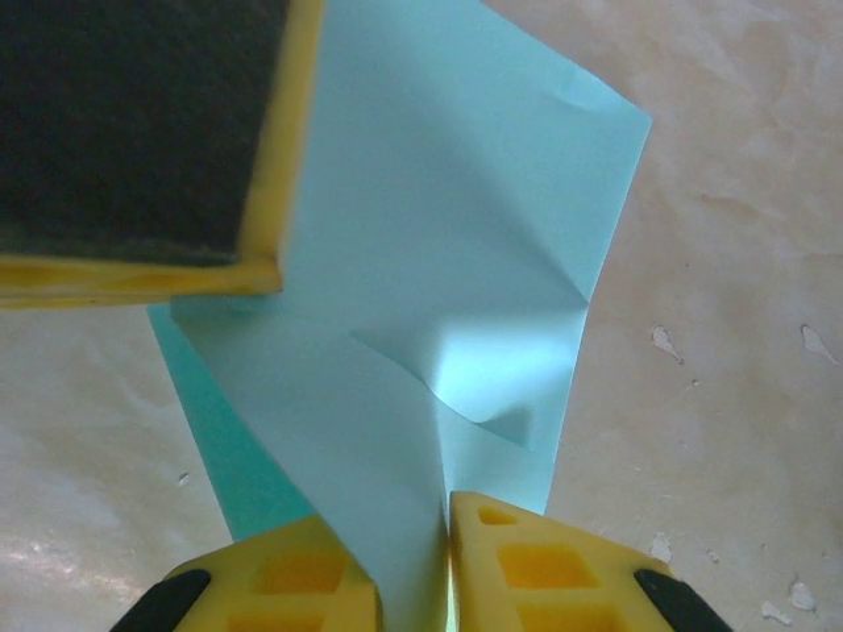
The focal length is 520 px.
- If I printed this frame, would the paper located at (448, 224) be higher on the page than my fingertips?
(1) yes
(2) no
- 1
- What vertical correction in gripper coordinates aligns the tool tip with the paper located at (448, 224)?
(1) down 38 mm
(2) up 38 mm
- 2
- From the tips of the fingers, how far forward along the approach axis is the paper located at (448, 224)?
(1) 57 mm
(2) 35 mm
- 1
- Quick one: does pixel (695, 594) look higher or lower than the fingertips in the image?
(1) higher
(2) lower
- 2
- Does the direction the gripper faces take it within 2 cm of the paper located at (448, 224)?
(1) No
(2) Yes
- 1
